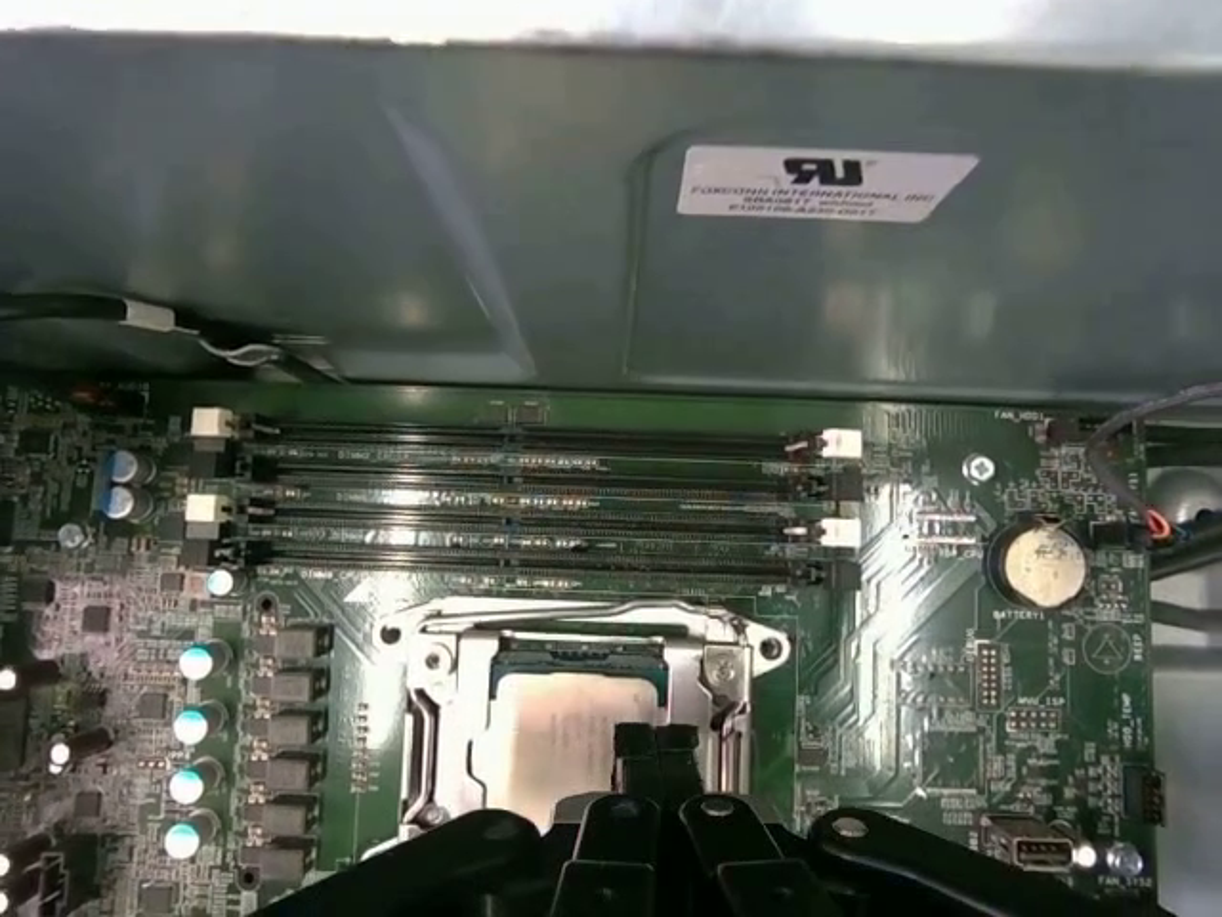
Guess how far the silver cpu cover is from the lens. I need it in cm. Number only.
18.3

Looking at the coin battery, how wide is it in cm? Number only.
2.4

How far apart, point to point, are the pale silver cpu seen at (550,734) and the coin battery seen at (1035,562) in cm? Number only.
12.4

